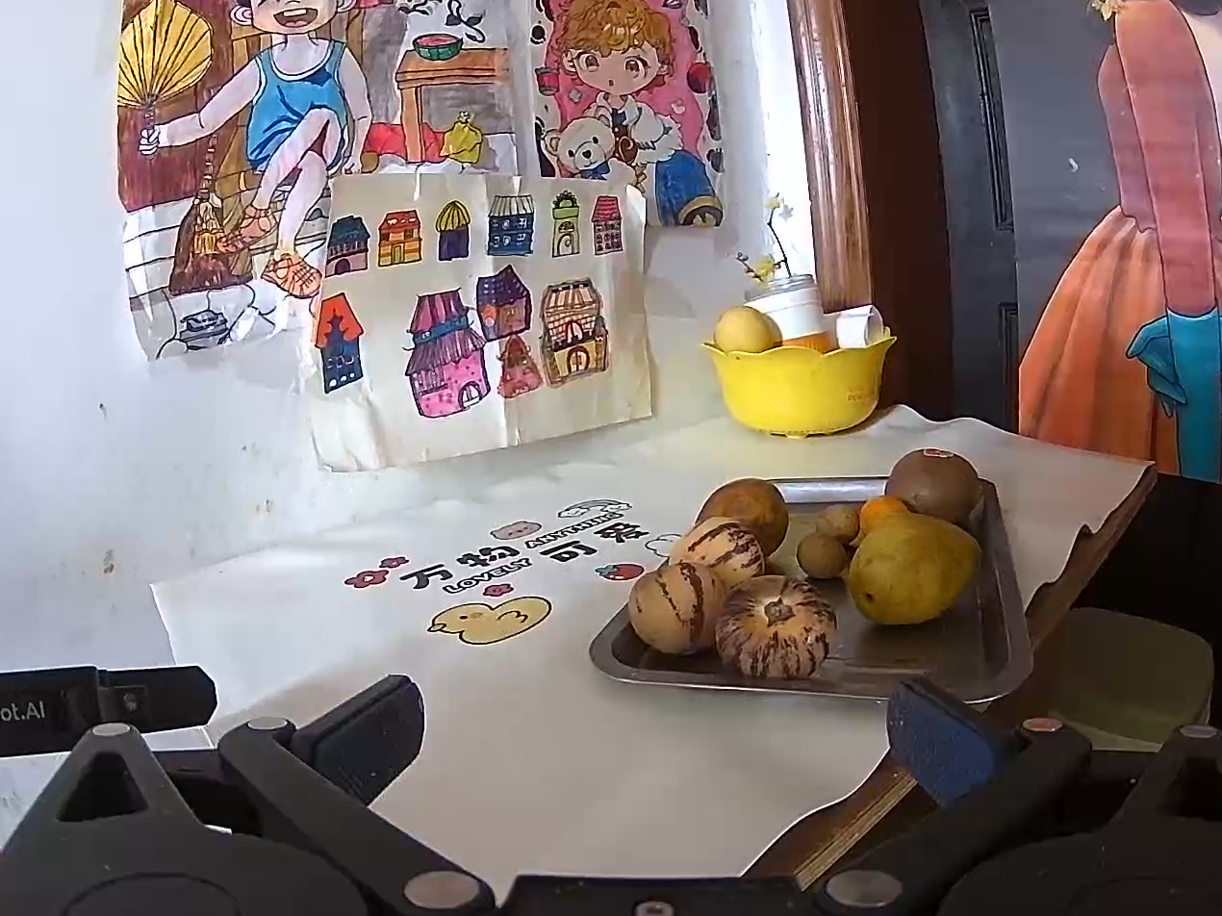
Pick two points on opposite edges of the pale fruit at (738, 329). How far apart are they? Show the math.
Physical size ~ 6.6 cm
Endpoints: (714, 329), (779, 329)
Apparent size = 779 - 714 = 65 px
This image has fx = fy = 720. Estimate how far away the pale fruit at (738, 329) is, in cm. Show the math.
Distance from the camera = focal length * physical size / apparent size = 720 * 6.6 / 65 = 73.1 cm
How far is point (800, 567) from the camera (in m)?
0.440
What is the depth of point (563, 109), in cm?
64.5
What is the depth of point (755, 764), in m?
0.265
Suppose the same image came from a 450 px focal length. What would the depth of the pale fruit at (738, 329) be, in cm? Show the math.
Distance from the camera = focal length * physical size / apparent size = 450 * 6.6 / 65 = 45.7 cm
